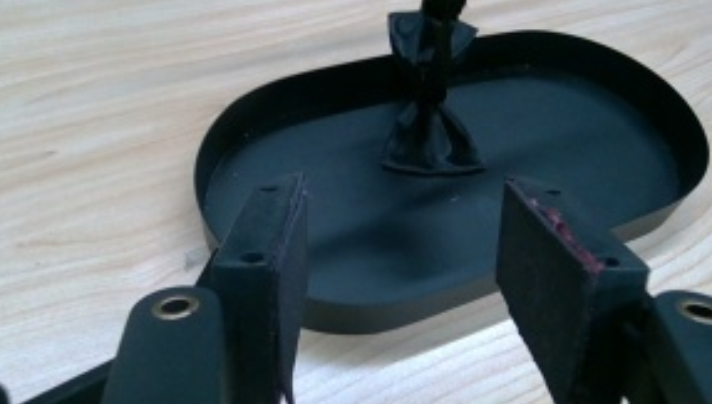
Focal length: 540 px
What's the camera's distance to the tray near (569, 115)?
14.0 inches
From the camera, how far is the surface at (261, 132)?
12.4 inches
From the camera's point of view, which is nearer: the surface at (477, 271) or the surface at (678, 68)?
The surface at (477, 271)
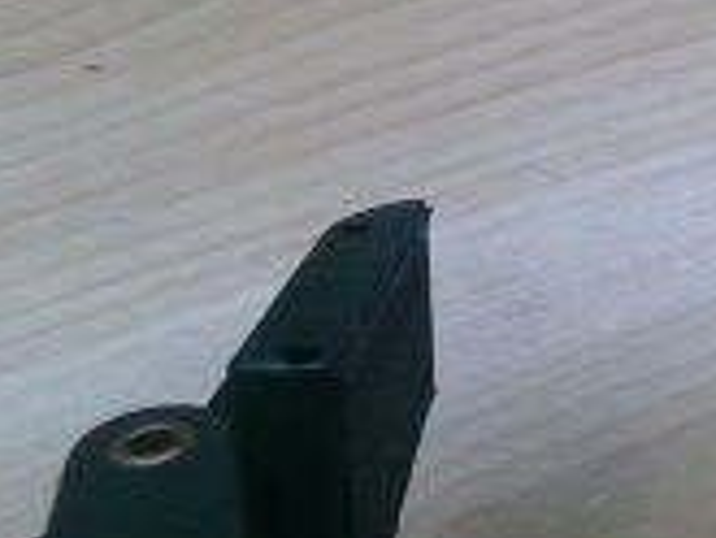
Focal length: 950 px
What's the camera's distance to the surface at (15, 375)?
5.8 inches
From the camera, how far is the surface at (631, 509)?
5.0 inches
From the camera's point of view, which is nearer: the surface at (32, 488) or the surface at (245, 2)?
The surface at (32, 488)
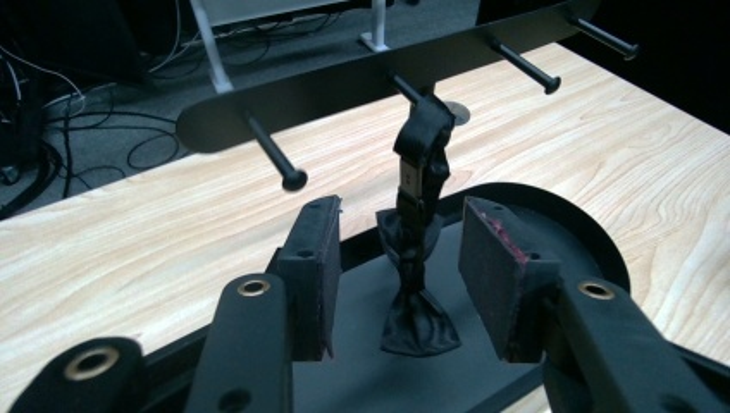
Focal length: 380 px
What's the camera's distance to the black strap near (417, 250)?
7.9 inches
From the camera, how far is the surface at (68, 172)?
48.9 inches
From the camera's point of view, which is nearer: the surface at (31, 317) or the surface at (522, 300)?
The surface at (522, 300)
